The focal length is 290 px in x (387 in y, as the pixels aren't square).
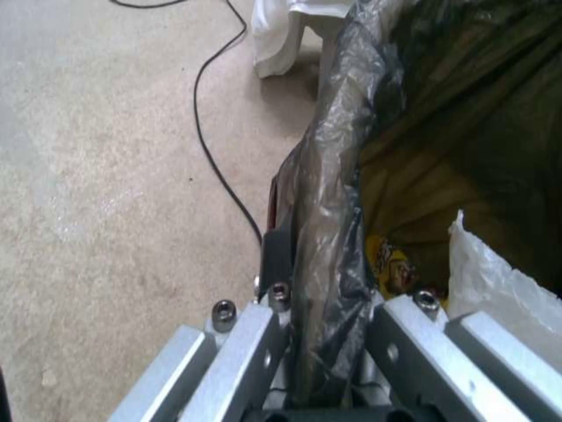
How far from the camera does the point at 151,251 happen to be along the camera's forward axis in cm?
44.7

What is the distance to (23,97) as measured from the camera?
589 mm

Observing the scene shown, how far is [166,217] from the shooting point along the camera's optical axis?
18.90 inches

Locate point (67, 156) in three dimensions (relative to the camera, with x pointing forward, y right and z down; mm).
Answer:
(525, -394, -79)

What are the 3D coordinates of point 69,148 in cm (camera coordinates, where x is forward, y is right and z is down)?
(53.5, -39.8, -9.2)

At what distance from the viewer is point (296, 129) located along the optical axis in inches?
24.61

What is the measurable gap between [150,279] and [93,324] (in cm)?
8.3

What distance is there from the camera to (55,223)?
457mm

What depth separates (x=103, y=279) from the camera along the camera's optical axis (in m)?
0.416

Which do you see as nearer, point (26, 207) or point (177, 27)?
point (26, 207)

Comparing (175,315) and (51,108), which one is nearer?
(175,315)

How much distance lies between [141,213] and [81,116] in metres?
0.251

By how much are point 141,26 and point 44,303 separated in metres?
0.642

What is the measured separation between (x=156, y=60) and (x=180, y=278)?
18.98 inches

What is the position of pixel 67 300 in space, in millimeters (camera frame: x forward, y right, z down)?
(396, -298, 92)

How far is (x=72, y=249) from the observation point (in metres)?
0.437

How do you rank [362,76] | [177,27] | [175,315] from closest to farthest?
[362,76], [175,315], [177,27]

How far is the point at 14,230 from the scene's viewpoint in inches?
17.35

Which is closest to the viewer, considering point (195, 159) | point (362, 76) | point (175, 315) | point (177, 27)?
point (362, 76)

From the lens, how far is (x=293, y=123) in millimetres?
633

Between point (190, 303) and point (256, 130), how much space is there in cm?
31.9

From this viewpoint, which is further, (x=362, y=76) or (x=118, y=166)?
(x=118, y=166)

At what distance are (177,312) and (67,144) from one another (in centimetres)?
35.8
